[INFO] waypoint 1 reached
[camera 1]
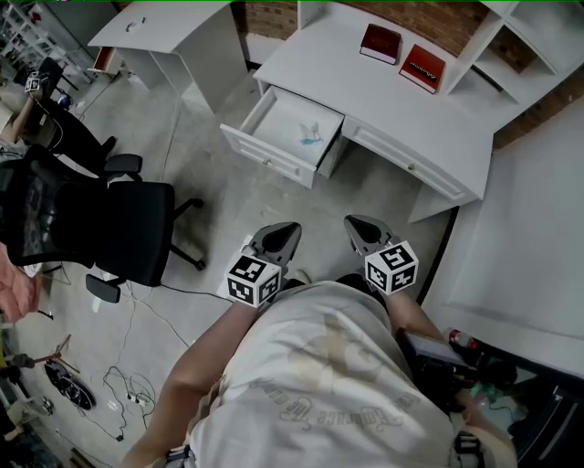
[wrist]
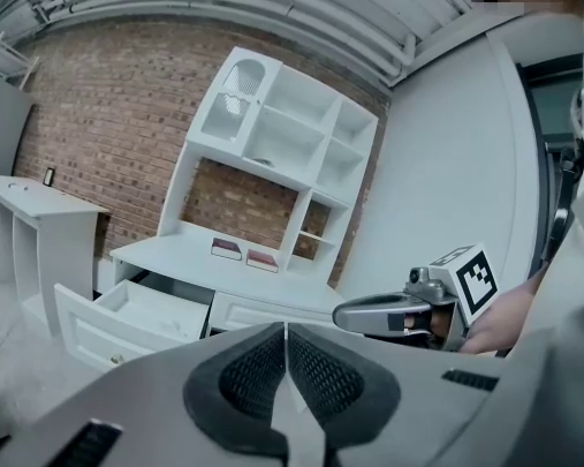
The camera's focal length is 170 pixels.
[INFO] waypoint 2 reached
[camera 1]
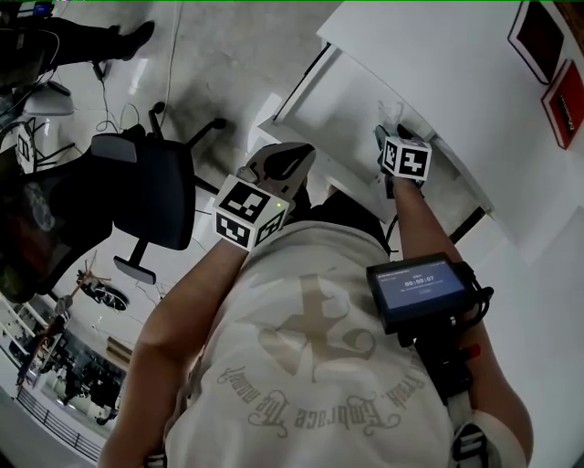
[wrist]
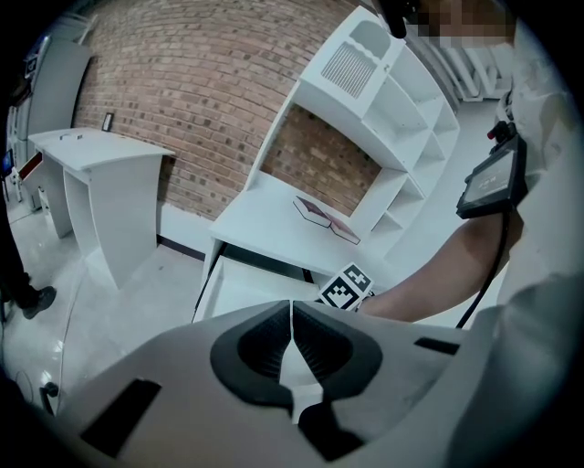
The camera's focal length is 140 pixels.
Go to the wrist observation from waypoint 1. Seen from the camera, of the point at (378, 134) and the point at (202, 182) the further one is the point at (378, 134).
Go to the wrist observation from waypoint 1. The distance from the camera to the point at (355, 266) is 1342 millimeters.
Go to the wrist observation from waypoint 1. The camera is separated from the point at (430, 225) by 889 millimeters.
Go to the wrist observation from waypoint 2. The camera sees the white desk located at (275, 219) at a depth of 467 millimeters.
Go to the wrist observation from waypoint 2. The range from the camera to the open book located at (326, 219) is 690 millimeters.
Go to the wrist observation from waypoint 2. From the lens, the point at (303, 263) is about 340 millimeters away.
